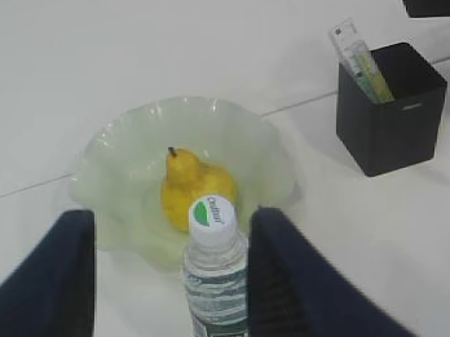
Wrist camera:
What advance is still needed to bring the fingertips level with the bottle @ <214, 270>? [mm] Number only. 264
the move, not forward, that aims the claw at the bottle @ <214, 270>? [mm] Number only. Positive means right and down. (+34, +203)
